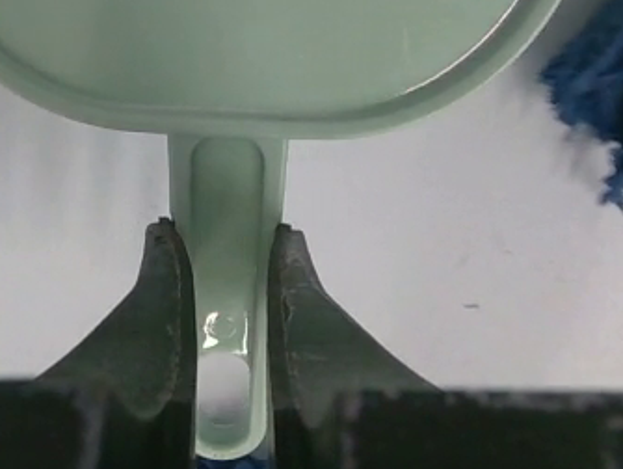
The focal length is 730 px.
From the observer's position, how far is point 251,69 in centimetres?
11.7

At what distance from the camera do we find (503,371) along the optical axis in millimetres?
246

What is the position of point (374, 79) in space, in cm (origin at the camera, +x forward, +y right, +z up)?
(11.9, 1.0, 2.6)

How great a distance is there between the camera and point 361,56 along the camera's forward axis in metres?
0.117

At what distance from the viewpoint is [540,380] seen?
24.8cm

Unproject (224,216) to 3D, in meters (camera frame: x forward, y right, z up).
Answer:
(0.139, -0.017, 0.004)

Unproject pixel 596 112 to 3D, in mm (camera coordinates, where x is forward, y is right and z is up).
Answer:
(206, 79, 34)

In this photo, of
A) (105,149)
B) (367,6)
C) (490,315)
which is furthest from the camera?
(490,315)

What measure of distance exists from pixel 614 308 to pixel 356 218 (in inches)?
3.45

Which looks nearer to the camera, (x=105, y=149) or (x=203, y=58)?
(x=203, y=58)

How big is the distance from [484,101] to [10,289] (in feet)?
0.522

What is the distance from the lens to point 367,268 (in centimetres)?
23.2

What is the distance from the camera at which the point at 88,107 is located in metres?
0.118

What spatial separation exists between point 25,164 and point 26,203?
0.013 metres

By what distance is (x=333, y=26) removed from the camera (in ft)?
0.372

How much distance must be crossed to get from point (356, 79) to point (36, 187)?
136mm

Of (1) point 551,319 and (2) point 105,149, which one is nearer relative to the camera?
(2) point 105,149

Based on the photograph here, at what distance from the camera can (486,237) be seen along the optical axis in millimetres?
231

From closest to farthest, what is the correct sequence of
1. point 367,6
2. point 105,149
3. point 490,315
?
point 367,6 < point 105,149 < point 490,315

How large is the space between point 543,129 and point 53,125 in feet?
0.484

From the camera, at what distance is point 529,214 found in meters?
0.229

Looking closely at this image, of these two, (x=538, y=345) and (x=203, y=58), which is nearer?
(x=203, y=58)
